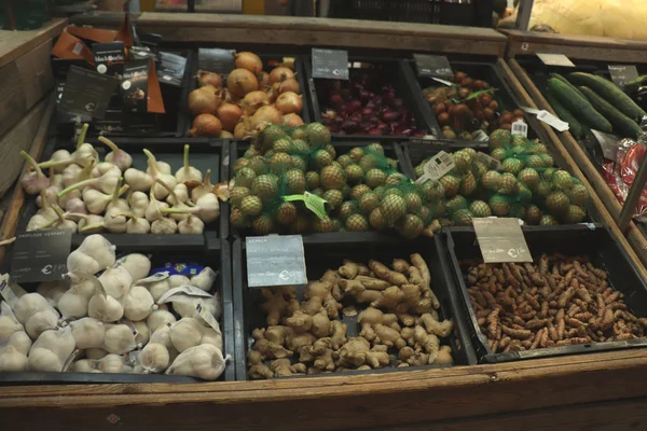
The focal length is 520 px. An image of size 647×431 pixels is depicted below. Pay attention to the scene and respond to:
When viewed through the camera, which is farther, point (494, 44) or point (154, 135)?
point (494, 44)

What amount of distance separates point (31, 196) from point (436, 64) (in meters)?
2.23

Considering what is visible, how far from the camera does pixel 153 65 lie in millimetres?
2441

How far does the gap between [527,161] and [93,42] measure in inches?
86.9

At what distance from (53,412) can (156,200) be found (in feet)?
2.93

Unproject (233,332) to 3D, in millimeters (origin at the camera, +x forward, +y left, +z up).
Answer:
(1682, 290, -377)

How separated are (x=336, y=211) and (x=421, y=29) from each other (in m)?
1.56

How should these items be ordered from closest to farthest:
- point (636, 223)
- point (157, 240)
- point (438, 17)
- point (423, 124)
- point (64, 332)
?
point (64, 332), point (157, 240), point (636, 223), point (423, 124), point (438, 17)

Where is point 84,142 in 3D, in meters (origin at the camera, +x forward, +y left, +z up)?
(2.33, 1.07, 0.33)

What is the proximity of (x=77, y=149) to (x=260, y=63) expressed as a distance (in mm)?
1187

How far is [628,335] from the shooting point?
1.93 meters

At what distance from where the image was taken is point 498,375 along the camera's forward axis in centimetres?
162

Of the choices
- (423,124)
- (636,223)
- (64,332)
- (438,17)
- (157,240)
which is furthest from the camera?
(438,17)

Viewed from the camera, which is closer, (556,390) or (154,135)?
(556,390)

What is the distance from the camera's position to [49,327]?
5.25 ft

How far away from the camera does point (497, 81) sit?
321 centimetres

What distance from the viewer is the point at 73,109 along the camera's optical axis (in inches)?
92.0

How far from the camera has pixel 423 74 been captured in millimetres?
2977

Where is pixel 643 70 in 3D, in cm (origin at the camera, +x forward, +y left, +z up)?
(357, -219, 99)

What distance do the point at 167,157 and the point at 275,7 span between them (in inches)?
98.6

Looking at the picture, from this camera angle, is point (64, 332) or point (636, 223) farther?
point (636, 223)

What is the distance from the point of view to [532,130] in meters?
2.84

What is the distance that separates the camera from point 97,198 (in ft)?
6.62
